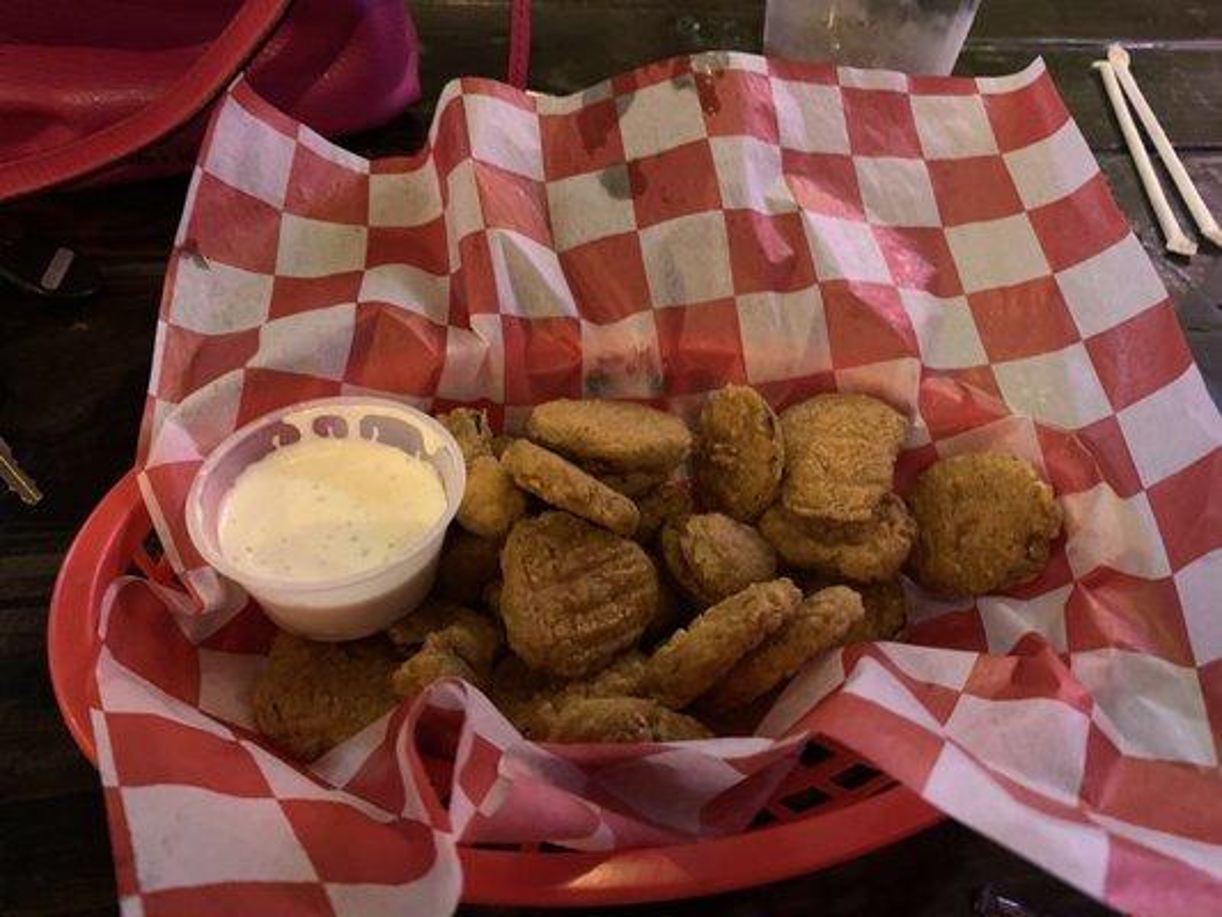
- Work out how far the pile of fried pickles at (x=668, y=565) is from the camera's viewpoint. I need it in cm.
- Maybe 43.7 cm.
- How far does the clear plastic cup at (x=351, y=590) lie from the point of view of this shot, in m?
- Maybe 0.410 m.
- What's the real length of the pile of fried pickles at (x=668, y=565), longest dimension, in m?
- Maybe 0.208 m.
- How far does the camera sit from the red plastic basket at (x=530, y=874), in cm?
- Roughly 35.9 cm from the viewpoint.
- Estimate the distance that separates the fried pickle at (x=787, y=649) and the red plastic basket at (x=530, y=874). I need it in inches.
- I get 3.3 in.
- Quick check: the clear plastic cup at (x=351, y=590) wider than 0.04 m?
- yep
